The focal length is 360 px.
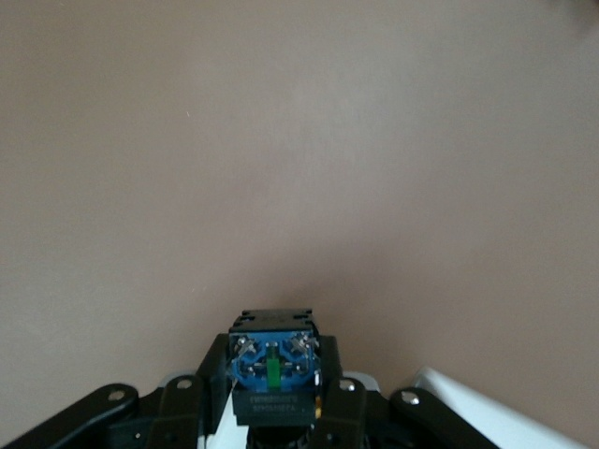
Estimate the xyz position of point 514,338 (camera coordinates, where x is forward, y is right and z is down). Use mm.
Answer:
(349, 206, 109)

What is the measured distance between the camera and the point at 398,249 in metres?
0.347

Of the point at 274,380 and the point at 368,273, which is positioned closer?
the point at 274,380

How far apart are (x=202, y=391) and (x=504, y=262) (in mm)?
323

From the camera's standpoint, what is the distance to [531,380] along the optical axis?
351mm

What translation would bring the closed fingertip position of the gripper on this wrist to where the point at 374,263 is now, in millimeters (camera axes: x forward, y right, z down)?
(184, 81, -24)

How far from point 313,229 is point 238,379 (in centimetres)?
22.2

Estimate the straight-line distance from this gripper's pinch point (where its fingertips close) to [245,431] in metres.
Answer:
0.152

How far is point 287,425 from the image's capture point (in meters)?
0.135

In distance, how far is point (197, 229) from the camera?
0.351 metres

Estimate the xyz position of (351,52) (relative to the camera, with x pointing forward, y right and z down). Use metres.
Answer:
(0.336, 0.046, -0.162)

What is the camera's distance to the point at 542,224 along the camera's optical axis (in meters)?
0.341

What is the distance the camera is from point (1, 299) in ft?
1.186

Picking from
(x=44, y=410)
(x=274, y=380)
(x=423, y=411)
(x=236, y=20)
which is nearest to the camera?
(x=423, y=411)

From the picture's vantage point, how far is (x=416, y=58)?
33.5cm

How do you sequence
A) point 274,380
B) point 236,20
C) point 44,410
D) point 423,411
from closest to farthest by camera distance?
1. point 423,411
2. point 274,380
3. point 236,20
4. point 44,410

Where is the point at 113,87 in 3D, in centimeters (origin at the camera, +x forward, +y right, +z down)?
(34.5, -18.1, -13.3)

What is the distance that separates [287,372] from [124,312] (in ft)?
0.932

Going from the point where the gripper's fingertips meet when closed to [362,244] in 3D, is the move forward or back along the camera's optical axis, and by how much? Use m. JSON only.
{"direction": "forward", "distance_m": 0.184}

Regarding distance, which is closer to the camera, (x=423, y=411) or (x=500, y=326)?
(x=423, y=411)

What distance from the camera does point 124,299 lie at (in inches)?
14.09

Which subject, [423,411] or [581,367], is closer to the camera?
[423,411]

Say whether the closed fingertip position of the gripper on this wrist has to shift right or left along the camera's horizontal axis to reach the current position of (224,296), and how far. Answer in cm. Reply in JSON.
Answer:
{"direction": "left", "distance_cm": 6.5}

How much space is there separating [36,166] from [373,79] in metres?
0.338

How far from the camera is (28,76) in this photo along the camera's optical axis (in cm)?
34.6

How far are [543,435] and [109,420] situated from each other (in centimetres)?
40.6

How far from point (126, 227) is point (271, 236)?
14.3cm
